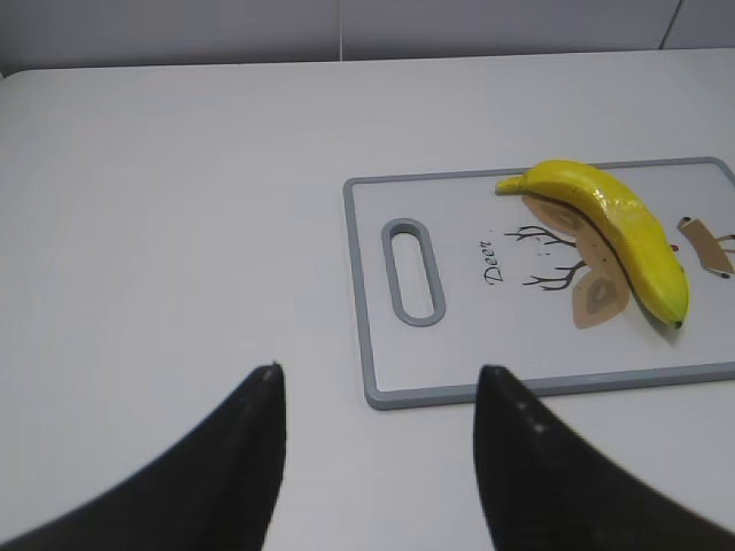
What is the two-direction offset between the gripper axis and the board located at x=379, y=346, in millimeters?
right: 3 mm / down: 130 mm
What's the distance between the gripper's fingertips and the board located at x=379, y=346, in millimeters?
290 mm
